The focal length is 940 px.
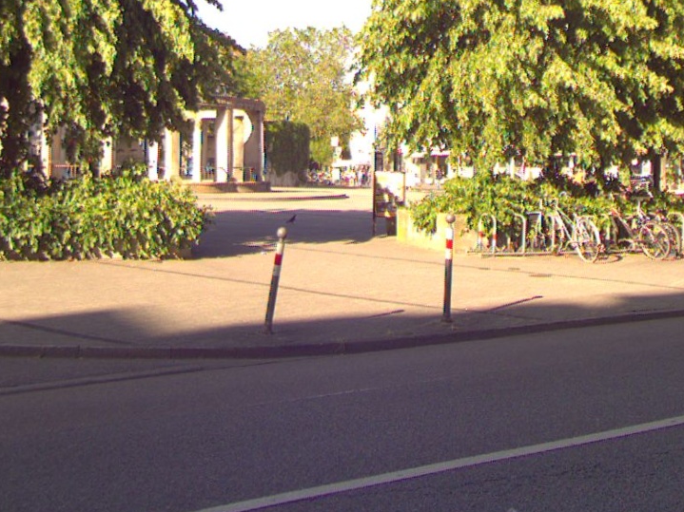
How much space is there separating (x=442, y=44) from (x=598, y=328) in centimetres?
825

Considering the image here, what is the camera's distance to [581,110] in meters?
16.2

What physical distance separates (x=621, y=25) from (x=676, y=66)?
2.13 meters

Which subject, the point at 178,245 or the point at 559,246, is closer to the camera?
the point at 178,245

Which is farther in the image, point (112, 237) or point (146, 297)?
point (112, 237)

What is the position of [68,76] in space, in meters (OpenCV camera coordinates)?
(-3.98, -2.51, 13.37)

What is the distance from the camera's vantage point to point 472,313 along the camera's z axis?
9783 millimetres

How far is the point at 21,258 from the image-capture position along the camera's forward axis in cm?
1318

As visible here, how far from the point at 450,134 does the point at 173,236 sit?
5470 mm

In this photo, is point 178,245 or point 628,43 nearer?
point 178,245

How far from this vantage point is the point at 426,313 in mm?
9609

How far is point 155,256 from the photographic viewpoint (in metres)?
13.9

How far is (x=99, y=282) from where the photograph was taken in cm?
1136

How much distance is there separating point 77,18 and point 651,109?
33.8ft

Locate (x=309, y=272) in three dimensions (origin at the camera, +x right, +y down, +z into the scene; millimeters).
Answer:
(-433, 196, 12564)

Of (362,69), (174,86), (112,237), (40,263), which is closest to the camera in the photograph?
(40,263)

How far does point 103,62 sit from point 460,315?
618 centimetres

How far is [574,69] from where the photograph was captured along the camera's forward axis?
15007 mm

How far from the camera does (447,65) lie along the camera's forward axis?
1607cm

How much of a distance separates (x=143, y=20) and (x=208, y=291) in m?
5.14

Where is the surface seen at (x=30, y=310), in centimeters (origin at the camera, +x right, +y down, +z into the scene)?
(-309, 51, 932)

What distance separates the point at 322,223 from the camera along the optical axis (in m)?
19.8

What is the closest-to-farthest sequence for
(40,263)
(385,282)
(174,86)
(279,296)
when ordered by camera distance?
1. (279,296)
2. (385,282)
3. (40,263)
4. (174,86)
